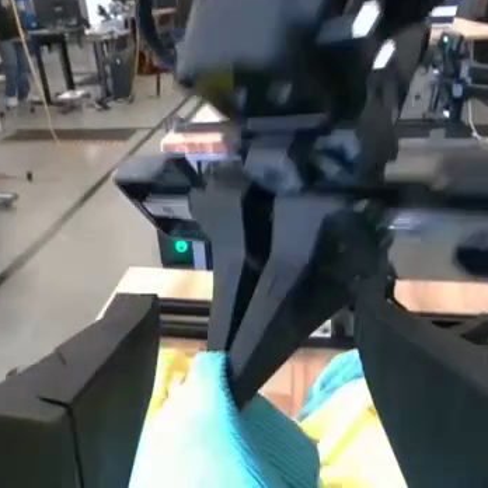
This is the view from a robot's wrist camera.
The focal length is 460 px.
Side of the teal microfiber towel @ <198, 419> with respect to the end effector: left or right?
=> left
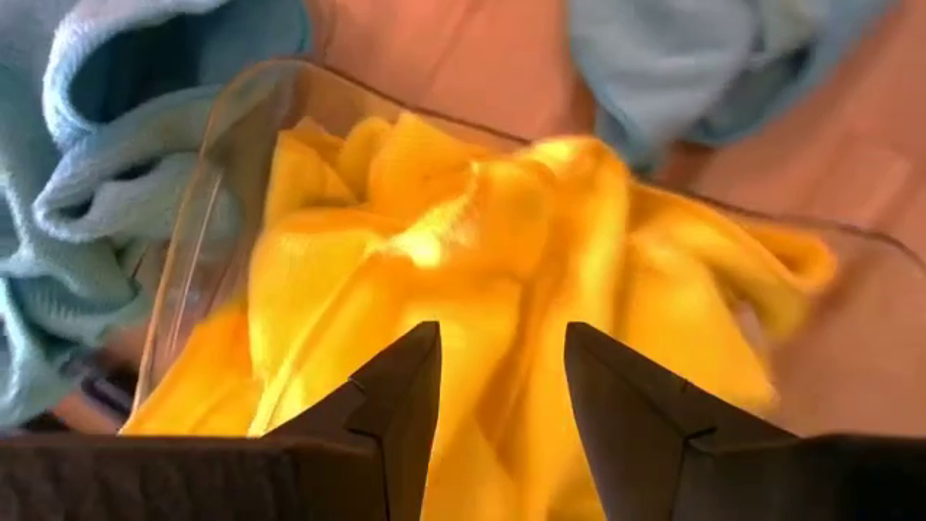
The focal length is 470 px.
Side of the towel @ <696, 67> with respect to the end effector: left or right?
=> right
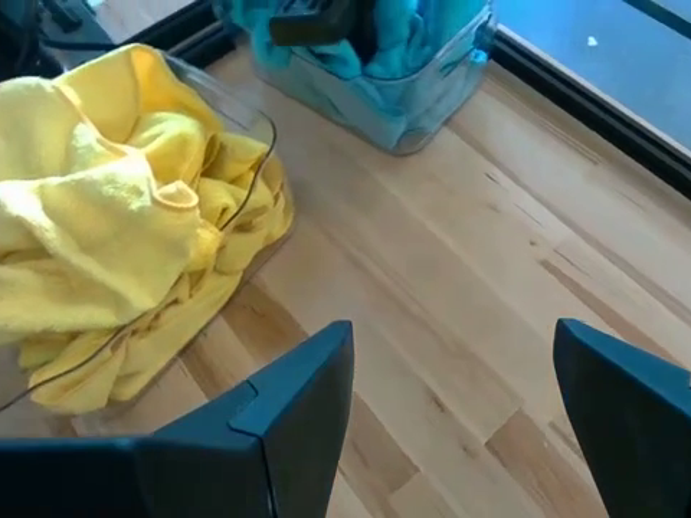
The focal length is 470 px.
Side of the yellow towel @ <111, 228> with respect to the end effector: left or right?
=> left
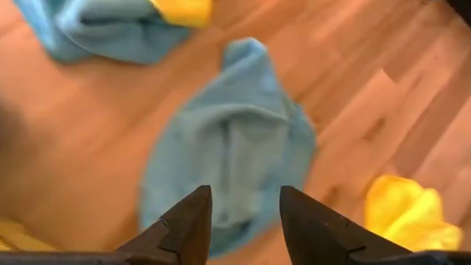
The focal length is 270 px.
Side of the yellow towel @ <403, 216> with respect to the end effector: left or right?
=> right
